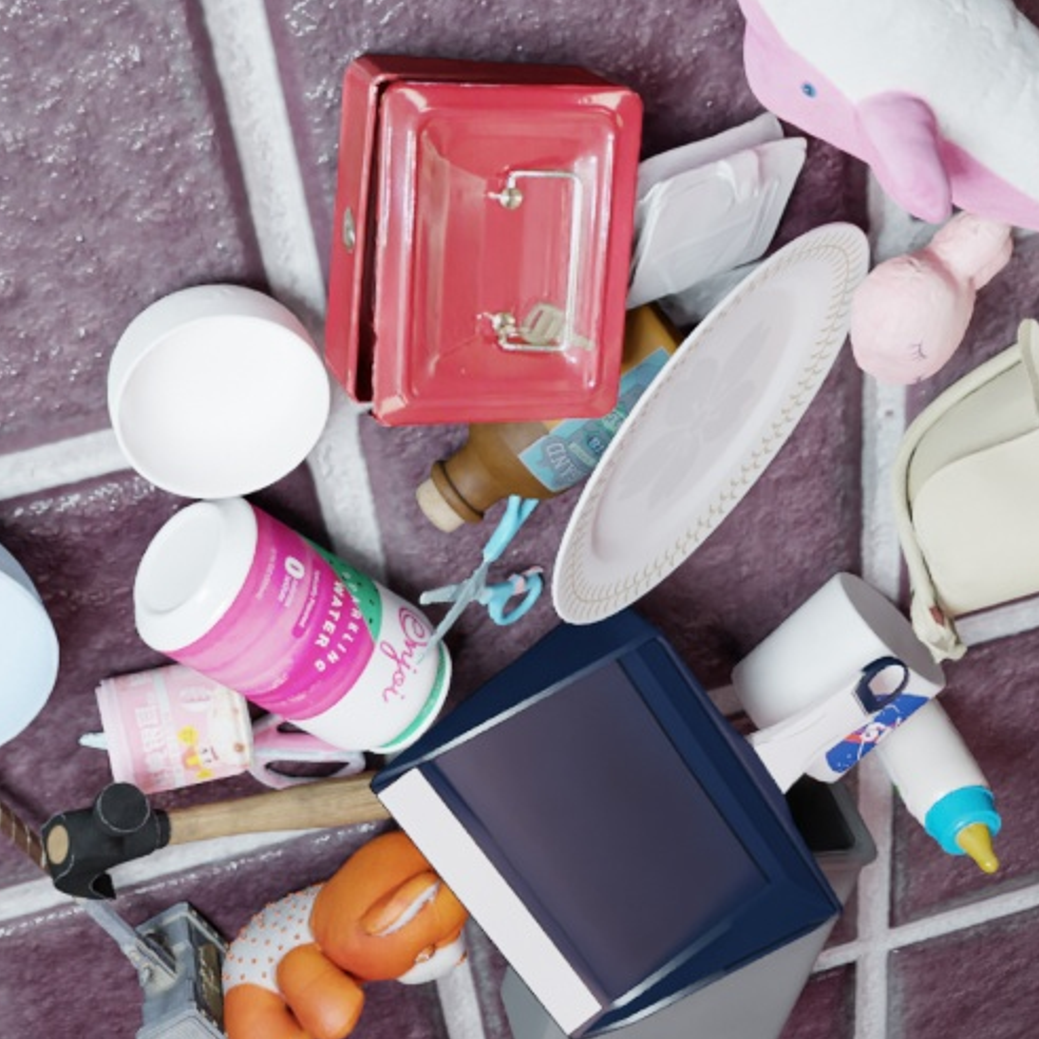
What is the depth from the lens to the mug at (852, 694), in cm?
117.5
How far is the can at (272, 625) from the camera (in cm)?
102.5
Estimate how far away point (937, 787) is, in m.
1.19
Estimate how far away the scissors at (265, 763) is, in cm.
112.1
